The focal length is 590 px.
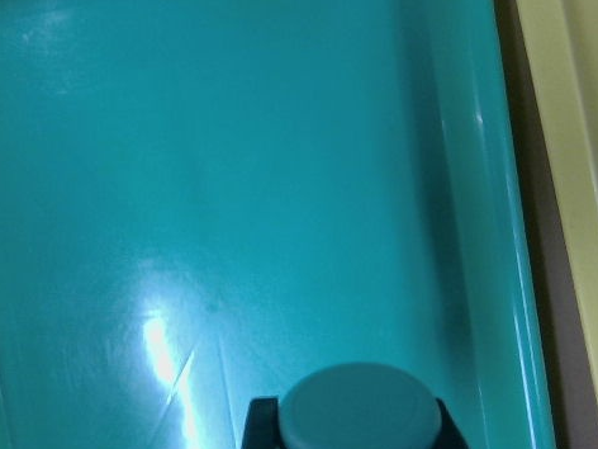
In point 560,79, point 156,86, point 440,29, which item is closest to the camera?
point 560,79

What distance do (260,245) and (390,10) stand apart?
11.1 centimetres

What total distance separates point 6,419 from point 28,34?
0.173 meters

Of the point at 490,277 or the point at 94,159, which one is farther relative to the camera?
the point at 94,159

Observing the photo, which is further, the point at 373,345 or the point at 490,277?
the point at 373,345

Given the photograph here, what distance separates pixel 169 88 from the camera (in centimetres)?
25.3

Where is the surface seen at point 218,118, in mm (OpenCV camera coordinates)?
(-34, -45, 251)

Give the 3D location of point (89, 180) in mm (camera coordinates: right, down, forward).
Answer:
(-92, -19, 260)

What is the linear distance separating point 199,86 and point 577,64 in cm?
15.3

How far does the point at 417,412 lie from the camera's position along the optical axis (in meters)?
0.129

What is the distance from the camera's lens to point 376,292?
0.247 metres

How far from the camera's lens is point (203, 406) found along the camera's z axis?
26.0 cm

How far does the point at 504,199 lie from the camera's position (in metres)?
0.215

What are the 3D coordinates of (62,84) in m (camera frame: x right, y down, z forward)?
(-0.104, -0.062, 0.259)

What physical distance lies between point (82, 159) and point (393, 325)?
15.3cm

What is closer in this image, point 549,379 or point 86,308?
point 549,379

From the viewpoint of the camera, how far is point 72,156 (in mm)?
261

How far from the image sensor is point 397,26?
0.784 feet

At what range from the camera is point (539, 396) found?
21.9 cm

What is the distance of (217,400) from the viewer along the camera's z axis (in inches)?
10.21

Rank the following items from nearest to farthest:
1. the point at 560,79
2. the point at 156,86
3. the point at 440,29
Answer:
the point at 560,79
the point at 440,29
the point at 156,86

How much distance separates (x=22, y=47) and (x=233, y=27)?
3.76 inches

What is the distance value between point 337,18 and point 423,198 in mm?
82
